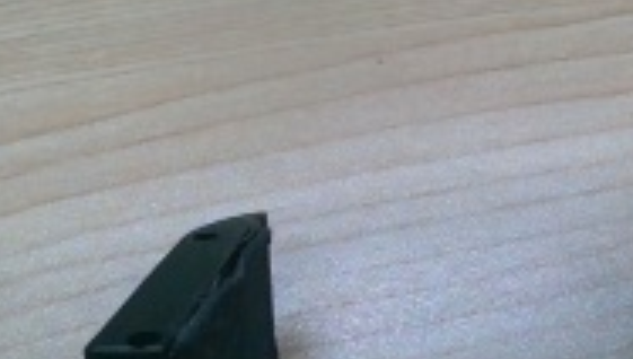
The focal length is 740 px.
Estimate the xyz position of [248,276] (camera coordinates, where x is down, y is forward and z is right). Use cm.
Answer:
(1.1, 8.5, -0.7)

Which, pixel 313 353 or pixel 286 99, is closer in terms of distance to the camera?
pixel 313 353

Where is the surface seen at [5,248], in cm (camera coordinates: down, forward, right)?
(1.1, 12.5, -4.9)

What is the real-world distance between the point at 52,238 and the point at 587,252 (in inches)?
3.40

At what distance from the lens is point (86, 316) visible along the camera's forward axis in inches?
4.60

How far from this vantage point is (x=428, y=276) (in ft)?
0.373

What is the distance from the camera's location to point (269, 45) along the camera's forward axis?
5.65 inches

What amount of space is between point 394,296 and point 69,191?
0.191ft

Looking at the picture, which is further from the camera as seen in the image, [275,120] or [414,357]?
[275,120]

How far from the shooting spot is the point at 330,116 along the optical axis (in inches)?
5.22

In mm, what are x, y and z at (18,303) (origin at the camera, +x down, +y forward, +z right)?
(19, 119, -46)

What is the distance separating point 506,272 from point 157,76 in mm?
74

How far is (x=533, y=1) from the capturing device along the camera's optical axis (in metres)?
0.143

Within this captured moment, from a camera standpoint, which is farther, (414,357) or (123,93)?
(123,93)

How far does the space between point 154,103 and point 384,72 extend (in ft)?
0.138

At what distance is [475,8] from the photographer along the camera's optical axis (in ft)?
0.473

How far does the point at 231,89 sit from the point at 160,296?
6.8cm

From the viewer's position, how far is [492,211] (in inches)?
4.68

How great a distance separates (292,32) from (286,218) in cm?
4.1

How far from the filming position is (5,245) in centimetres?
12.6

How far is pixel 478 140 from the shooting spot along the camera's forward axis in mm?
127
